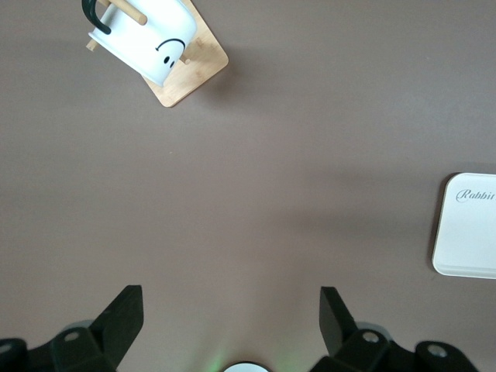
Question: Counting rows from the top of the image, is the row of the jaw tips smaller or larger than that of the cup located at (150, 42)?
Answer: larger

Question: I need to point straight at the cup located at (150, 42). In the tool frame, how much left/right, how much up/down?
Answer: 9.7 cm to the left and 20.5 cm up

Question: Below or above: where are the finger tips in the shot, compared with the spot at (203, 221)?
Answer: below

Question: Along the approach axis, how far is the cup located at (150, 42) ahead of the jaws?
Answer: 17.3 cm

